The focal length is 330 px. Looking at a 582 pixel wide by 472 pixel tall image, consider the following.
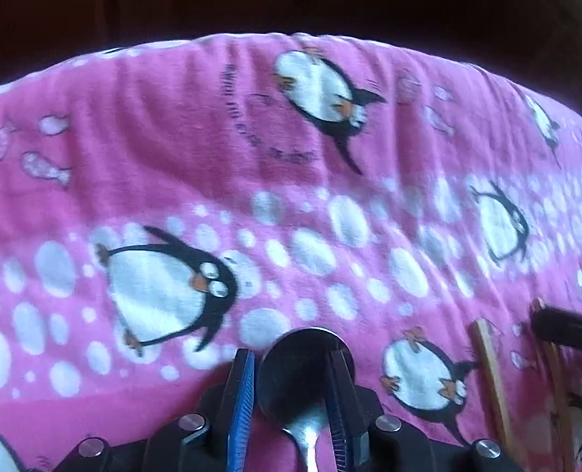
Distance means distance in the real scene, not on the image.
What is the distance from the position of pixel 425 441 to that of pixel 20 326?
0.494ft

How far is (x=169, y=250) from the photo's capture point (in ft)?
0.42

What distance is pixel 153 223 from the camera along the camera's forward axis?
5.11 inches

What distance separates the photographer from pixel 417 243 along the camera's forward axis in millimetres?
159

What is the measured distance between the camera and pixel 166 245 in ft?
0.42

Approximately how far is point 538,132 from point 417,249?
0.511 feet

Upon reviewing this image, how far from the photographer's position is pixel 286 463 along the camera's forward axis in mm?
102

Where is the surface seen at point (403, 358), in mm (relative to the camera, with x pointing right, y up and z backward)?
(49, -51, -130)

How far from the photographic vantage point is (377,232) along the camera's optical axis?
0.16m

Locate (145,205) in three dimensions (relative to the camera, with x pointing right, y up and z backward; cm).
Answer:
(-6.0, 1.4, -12.9)

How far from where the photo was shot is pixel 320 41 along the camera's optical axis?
0.14 meters

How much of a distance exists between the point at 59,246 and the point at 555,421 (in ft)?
0.88

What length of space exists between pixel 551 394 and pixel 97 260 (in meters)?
0.24

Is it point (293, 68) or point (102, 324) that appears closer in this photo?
point (102, 324)

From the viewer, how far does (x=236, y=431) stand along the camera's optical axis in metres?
0.07

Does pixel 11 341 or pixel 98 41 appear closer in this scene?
pixel 11 341

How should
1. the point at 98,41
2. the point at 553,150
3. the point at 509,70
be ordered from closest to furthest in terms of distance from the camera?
1. the point at 553,150
2. the point at 98,41
3. the point at 509,70

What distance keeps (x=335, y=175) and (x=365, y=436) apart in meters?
0.11

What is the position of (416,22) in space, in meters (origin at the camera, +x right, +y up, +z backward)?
(0.349, 0.623, -0.765)

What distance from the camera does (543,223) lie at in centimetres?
18.8

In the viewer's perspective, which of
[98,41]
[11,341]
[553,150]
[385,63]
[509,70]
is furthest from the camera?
[509,70]

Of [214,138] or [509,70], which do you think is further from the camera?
[509,70]
